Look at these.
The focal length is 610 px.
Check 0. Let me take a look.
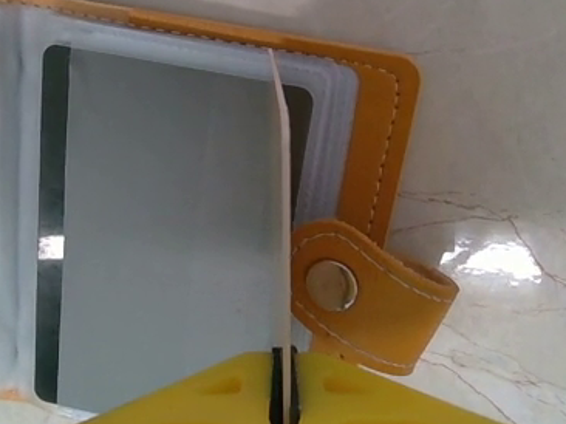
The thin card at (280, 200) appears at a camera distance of 0.120 m.
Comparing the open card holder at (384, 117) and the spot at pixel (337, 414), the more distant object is the open card holder at (384, 117).
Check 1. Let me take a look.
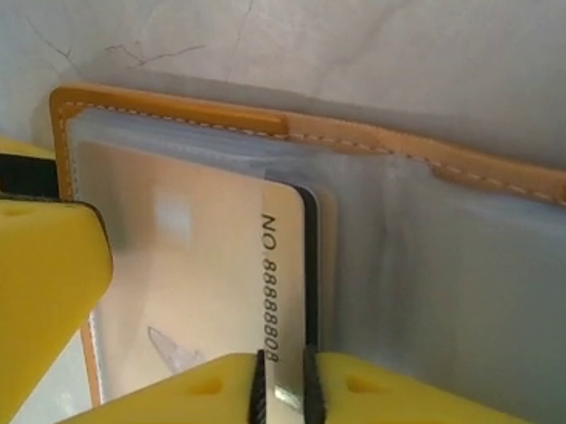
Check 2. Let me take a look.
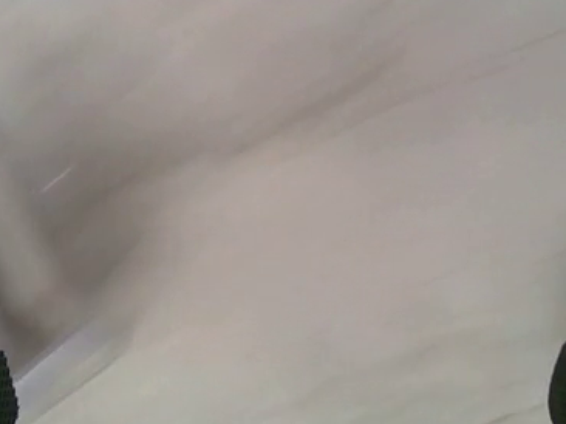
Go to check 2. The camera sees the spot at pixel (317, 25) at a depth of 0.266 m.
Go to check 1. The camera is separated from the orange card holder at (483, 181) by 0.083 m.
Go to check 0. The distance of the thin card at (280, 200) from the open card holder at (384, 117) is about 0.026 m.
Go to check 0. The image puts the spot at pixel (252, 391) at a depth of 0.079 m.
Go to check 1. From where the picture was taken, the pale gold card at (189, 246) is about 0.107 m away.
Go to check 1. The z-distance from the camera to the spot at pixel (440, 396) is 0.076 m.
